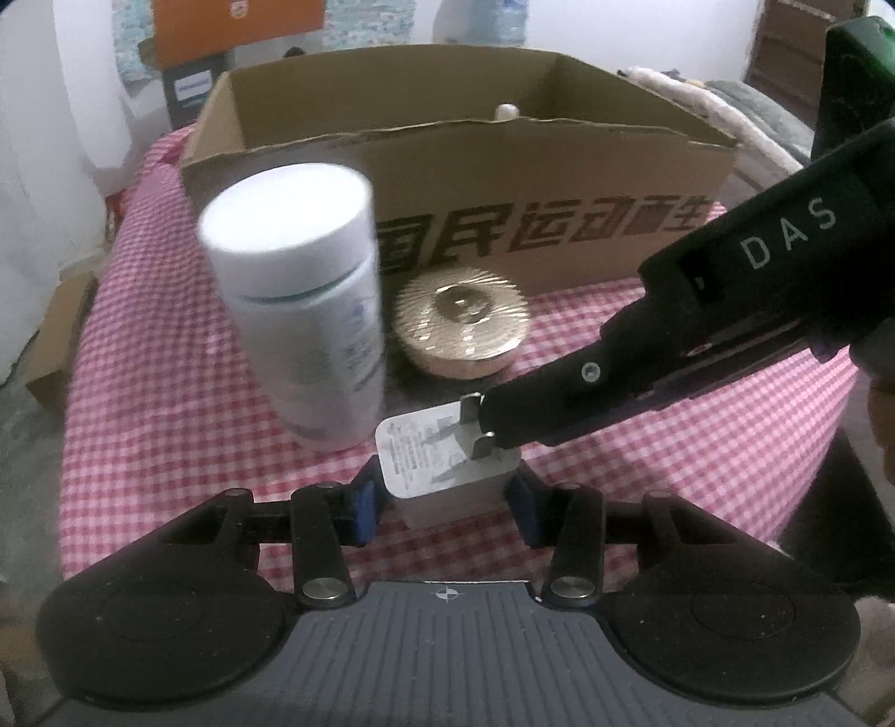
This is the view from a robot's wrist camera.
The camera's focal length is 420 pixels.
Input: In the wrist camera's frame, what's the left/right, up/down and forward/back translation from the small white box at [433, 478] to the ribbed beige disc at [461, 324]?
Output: right by 0.9 cm, up by 4.8 cm and forward by 5.0 cm
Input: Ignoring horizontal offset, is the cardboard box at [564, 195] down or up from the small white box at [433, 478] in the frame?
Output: up
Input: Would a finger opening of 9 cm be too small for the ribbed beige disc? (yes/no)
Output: no
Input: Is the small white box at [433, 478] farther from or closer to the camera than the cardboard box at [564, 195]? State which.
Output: closer
